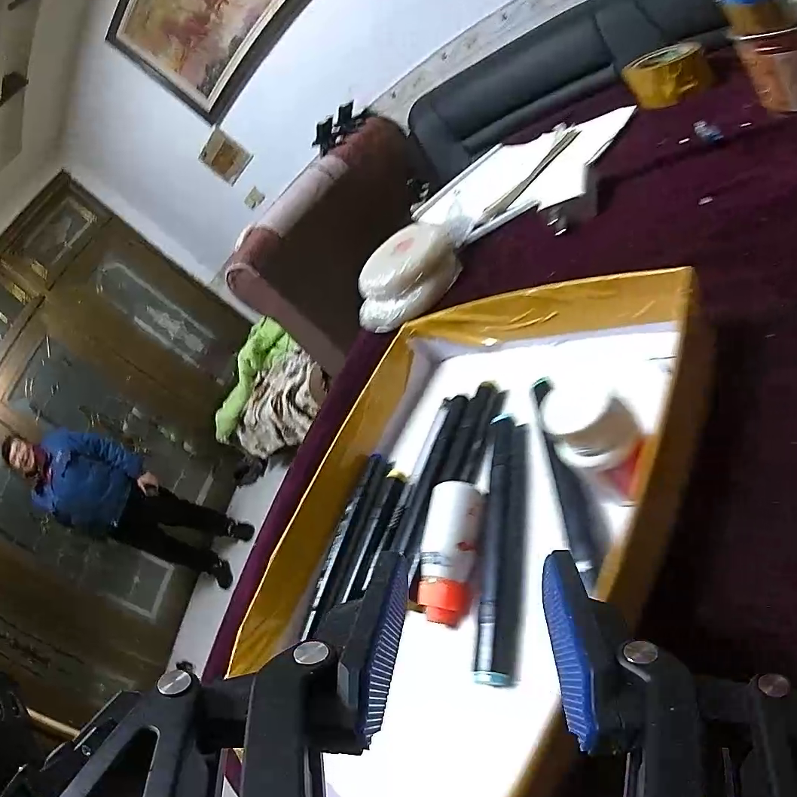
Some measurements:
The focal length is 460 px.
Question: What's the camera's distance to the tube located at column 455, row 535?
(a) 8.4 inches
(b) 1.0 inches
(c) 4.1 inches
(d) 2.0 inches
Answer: a

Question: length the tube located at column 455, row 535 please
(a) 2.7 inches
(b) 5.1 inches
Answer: a

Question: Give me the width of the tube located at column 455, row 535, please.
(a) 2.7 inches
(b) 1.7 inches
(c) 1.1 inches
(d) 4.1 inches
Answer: c

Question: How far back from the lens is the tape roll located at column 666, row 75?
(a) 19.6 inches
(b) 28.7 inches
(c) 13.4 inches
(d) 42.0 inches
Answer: c

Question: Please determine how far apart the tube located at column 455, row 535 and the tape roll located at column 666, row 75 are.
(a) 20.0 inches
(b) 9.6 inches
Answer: a

